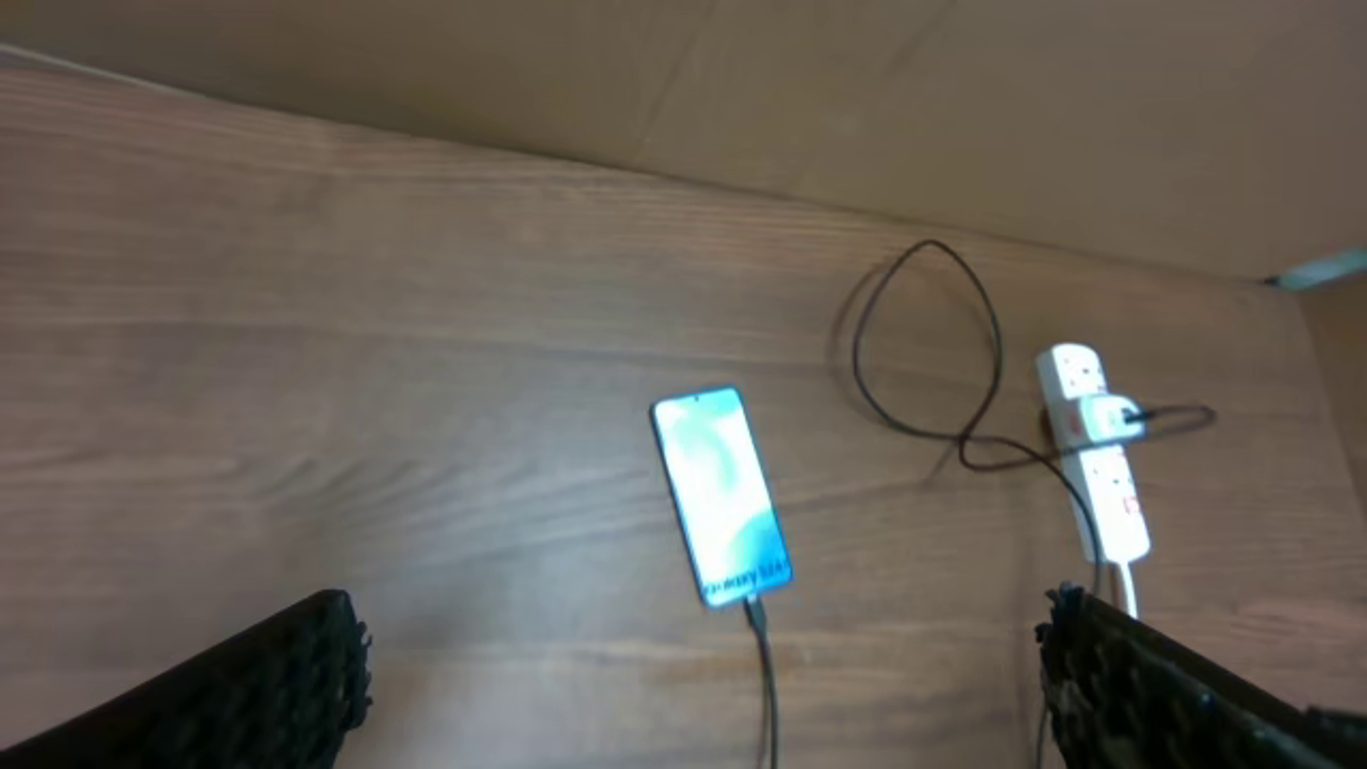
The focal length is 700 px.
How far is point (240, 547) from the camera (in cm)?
41.9
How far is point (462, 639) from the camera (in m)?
0.45
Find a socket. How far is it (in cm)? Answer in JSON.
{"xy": [1094, 468], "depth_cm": 64.2}
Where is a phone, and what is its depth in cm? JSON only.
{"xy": [729, 520], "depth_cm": 52.3}
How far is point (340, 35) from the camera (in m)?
0.45
